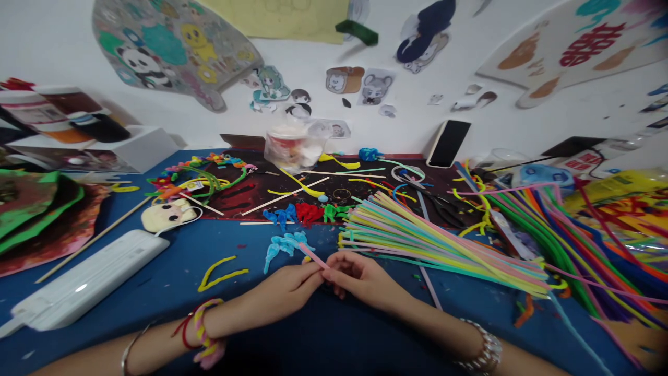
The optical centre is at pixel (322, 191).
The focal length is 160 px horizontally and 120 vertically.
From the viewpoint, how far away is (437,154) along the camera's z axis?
1.551 ft

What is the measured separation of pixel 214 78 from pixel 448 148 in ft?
2.063

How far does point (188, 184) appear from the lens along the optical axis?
341mm

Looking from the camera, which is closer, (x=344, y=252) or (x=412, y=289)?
(x=344, y=252)

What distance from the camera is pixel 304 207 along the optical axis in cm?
34.1

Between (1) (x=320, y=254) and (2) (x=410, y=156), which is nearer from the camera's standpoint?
(1) (x=320, y=254)

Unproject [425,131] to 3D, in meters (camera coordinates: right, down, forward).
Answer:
(0.303, -0.234, 0.483)

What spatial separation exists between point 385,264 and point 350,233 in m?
0.093

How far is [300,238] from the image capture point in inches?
11.87

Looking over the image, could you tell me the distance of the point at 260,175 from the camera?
0.417 metres

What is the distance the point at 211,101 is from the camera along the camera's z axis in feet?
1.349

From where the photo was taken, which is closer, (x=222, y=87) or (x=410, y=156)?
(x=222, y=87)

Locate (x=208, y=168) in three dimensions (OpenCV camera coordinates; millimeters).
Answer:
(-293, -82, 429)

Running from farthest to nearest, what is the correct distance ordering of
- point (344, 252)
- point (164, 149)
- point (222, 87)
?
point (164, 149)
point (222, 87)
point (344, 252)

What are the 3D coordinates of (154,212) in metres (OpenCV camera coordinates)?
(-0.305, 0.050, 0.300)

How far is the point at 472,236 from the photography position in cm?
34.1

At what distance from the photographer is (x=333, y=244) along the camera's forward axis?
30.3cm

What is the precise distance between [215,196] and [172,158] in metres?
0.314

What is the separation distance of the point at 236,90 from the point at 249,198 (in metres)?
0.781

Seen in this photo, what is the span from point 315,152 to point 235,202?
0.235m

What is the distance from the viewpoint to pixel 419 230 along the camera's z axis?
0.933 feet

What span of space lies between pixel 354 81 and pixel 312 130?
16.6 cm

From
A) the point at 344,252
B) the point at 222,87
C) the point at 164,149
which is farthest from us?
the point at 164,149
